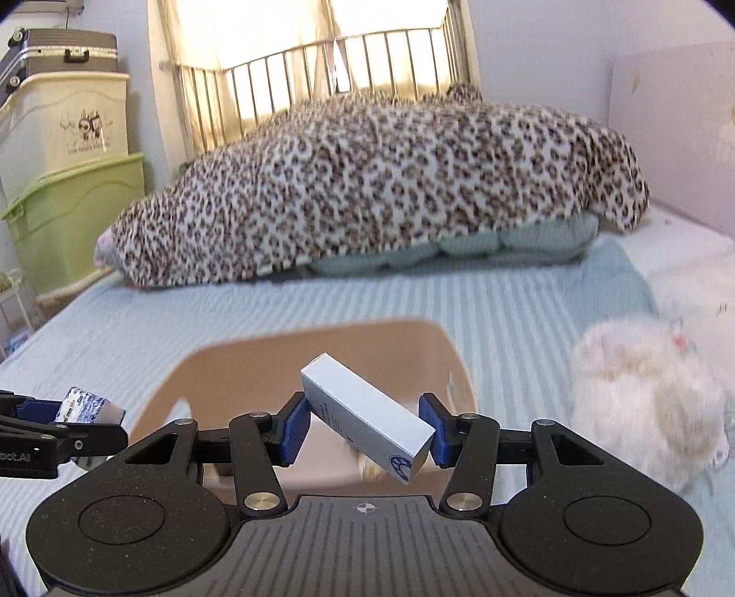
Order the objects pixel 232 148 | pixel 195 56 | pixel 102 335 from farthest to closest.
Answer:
1. pixel 195 56
2. pixel 232 148
3. pixel 102 335

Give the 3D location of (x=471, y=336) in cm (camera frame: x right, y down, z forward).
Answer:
(15.6, 2.1, 49.2)

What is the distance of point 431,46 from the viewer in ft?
4.535

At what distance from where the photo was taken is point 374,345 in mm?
367

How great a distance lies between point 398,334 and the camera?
1.181ft

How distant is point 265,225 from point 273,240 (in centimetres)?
3.7

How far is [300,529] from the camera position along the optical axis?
50mm

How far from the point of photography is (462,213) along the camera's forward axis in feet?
2.066

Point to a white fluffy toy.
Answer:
[643, 395]

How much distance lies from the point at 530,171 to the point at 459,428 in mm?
634

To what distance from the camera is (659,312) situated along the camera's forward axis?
412 mm

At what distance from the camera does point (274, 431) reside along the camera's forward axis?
0.317 feet

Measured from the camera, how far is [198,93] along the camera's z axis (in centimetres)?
139.2

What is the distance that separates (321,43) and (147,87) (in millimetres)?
965

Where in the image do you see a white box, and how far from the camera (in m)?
(363,420), 0.107 m

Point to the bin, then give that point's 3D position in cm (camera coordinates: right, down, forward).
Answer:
(322,340), at (-4.7, 1.9, 36.8)

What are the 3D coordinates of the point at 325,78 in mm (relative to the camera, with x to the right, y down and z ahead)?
(-226, -1375, 1567)

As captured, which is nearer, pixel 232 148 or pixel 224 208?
pixel 224 208

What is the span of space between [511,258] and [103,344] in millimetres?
947

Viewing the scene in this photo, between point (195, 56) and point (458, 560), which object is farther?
point (195, 56)
